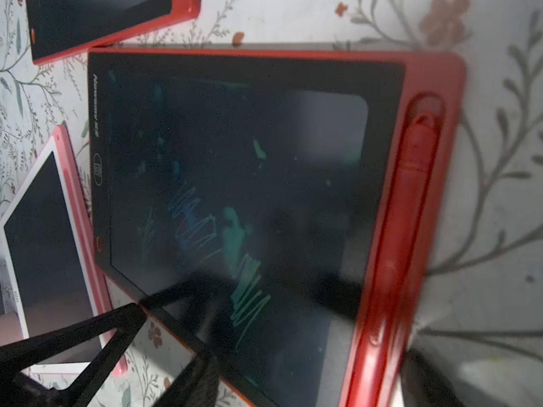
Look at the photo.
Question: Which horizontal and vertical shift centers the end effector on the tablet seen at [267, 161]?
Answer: 1.7 cm to the left and 5.0 cm up, roughly.

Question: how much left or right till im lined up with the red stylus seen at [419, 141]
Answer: Looks like 2.9 cm to the right.

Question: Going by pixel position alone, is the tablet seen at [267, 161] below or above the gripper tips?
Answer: In the photo, the tablet seen at [267, 161] is above the gripper tips.

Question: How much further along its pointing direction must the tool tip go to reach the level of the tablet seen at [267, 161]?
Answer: I'd say 4.3 cm.

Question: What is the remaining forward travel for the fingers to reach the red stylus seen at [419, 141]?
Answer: Roughly 1.7 cm ahead of the tips.

